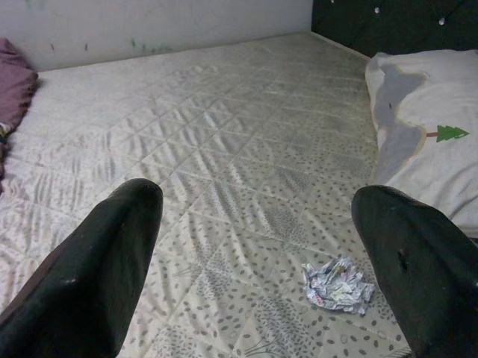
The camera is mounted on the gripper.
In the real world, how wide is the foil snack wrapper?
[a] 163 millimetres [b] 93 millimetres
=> [b]
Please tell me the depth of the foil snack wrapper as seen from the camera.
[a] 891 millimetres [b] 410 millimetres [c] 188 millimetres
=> [b]
